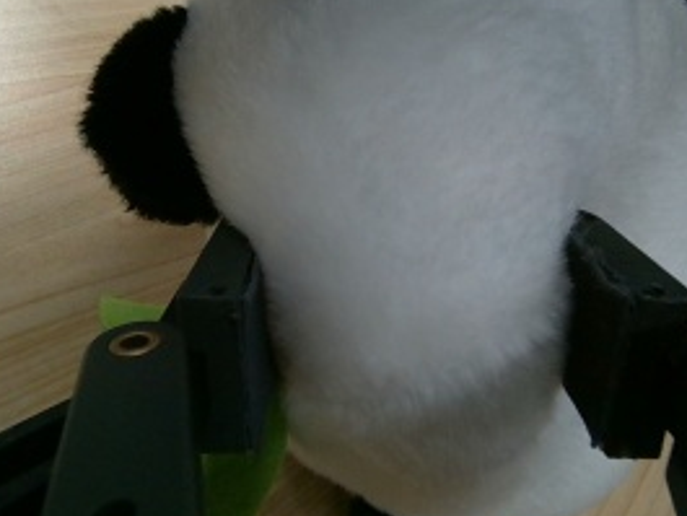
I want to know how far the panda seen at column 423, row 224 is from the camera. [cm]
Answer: I'd estimate 9.3 cm.
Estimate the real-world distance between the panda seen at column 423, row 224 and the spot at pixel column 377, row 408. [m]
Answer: It comes to 0.035 m.
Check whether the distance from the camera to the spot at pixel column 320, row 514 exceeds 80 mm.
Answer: Yes.
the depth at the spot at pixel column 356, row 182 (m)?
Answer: Roughly 0.093 m from the viewpoint.
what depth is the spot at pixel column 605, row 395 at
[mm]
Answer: Maybe 75 mm.
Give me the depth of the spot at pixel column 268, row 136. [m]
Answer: 0.096 m from the camera.
